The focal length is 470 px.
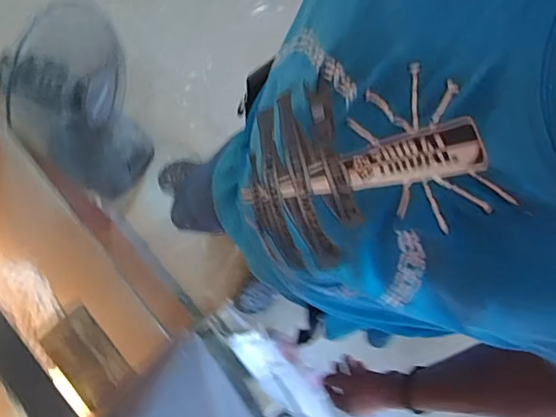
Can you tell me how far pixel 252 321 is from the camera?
137.6cm

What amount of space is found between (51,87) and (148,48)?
53.7 cm

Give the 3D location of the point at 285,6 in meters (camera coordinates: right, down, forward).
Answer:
(0.021, -0.704, 1.632)

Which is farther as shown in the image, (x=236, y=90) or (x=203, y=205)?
(x=236, y=90)

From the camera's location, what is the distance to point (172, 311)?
1248mm

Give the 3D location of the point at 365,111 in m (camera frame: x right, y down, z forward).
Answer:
(0.051, -0.058, 0.288)

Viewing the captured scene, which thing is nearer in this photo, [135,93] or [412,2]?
[412,2]

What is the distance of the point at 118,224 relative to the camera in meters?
1.36

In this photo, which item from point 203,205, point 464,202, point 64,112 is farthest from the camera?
point 64,112

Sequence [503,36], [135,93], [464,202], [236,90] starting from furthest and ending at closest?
[236,90] > [135,93] > [464,202] > [503,36]

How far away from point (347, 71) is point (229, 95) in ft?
4.39

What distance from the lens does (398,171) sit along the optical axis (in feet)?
0.94

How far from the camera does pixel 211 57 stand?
153.0 centimetres

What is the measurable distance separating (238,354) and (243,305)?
1.434ft

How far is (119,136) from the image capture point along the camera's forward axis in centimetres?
139.3

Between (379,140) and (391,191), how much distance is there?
1.28 inches

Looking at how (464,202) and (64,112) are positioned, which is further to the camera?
(64,112)

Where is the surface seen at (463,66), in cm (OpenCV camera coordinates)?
(8.5, -6.6, 22.8)

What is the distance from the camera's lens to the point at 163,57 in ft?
4.85

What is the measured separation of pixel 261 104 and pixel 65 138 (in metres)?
1.04

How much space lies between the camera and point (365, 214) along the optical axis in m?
0.33

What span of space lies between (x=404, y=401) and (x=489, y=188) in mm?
469

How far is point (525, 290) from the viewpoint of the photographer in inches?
10.69
